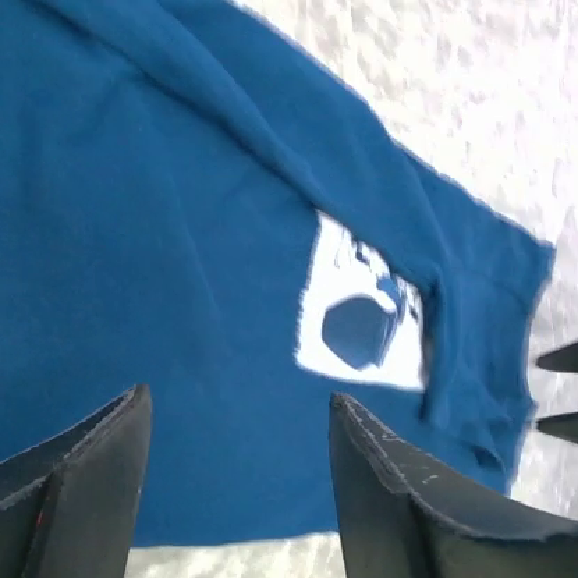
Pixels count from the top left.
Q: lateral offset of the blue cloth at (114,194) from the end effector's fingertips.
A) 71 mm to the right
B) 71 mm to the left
B) 71 mm to the left
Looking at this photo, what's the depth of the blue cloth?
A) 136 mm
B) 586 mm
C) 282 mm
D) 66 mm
C) 282 mm
